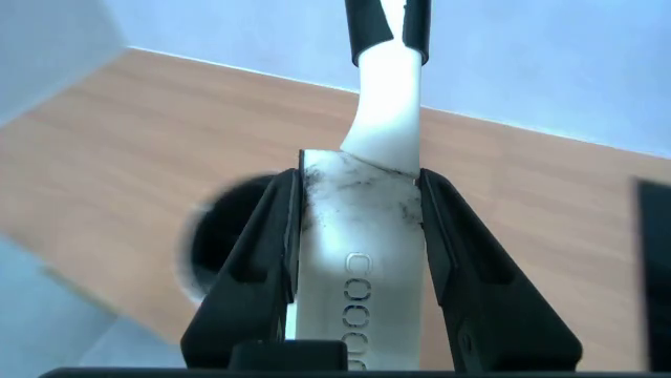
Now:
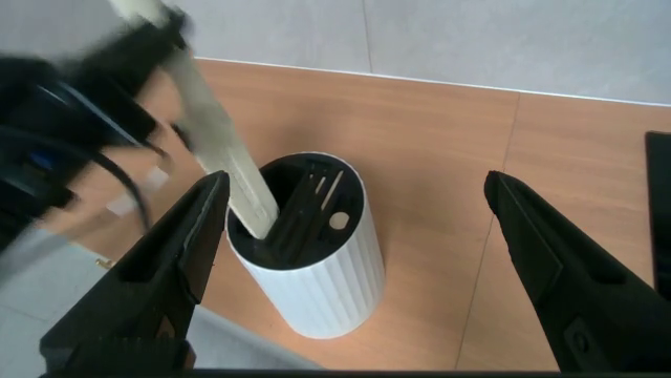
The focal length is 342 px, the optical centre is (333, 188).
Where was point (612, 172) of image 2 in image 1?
[600, 218]
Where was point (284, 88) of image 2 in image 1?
[268, 100]
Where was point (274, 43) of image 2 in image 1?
[261, 53]
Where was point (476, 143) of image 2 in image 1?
[463, 175]
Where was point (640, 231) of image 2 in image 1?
[628, 283]
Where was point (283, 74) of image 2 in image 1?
[268, 85]
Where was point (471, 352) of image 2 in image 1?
out of view
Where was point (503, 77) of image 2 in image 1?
[494, 110]
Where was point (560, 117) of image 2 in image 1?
[549, 155]
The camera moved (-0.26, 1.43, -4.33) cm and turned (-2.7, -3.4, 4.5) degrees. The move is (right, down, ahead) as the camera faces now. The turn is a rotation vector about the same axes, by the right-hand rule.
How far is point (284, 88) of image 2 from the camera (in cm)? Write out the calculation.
Same point in image 1: (268, 100)
Lens distortion: small
Without the rotation = (268, 100) rotated by (2.7, 3.4, -4.5) degrees = (281, 88)
Parallax in x = 281 - 284 = -3 px, too small to triangulate
Depth by eye ≈ 85.6 cm
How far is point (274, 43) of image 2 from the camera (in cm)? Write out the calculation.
Same point in image 1: (261, 53)
Lens distortion: small
Without the rotation = (261, 53) rotated by (2.7, 3.4, -4.5) degrees = (270, 41)
Parallax in x = 270 - 274 = -4 px, too small to triangulate
Depth by eye ≈ 83.3 cm
